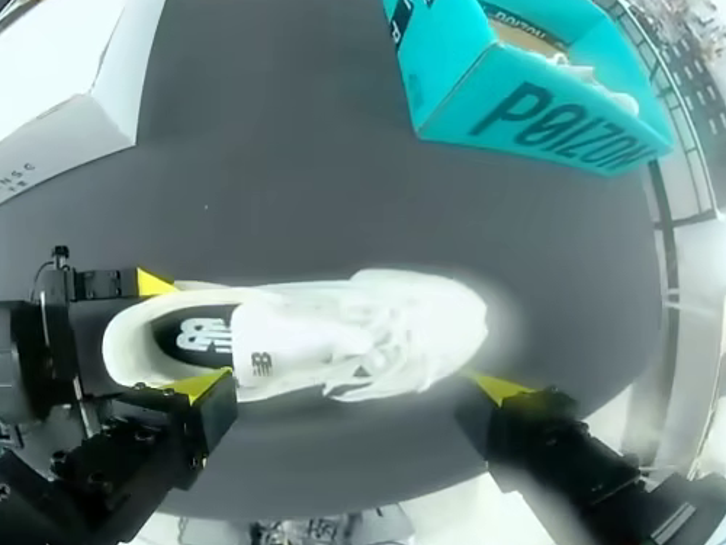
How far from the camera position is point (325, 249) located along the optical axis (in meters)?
0.271

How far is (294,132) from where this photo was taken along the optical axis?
272 millimetres

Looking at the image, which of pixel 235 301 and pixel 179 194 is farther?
pixel 179 194

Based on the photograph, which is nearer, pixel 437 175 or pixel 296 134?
pixel 296 134

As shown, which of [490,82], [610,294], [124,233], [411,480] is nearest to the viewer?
[490,82]

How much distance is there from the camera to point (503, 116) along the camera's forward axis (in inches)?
9.73

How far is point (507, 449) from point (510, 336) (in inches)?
10.71

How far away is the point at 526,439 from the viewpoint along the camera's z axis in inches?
2.53

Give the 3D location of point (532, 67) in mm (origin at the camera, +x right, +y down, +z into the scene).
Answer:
(132, -154, 169)

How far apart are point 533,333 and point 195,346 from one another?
13.78 inches

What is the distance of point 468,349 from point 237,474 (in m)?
0.248

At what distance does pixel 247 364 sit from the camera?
0.161 meters

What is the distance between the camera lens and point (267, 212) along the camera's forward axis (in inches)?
10.28

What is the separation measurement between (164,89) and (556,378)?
23.25 inches

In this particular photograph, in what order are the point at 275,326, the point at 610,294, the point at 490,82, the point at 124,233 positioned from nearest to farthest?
1. the point at 275,326
2. the point at 490,82
3. the point at 124,233
4. the point at 610,294

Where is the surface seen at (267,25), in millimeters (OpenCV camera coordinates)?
(-113, -303, 272)

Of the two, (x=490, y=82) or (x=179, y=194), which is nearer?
(x=490, y=82)

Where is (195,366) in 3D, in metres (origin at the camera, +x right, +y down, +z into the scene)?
(-0.129, 0.074, 0.204)

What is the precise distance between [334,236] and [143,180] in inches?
7.89

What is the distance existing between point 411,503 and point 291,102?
4.386 ft

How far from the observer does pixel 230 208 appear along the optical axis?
25.3 centimetres

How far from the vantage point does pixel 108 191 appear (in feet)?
0.730

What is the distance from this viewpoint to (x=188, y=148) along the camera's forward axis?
24.6cm
